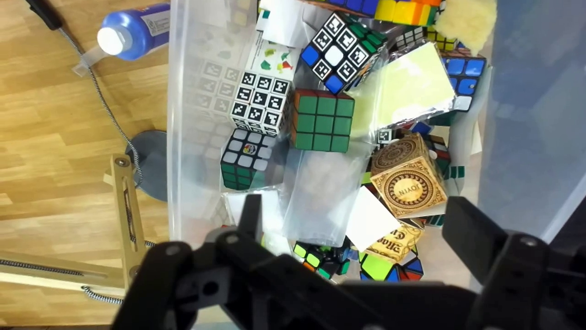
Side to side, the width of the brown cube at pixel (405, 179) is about 6 centimeters.
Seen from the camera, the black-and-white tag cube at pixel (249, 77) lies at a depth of 37 centimeters.
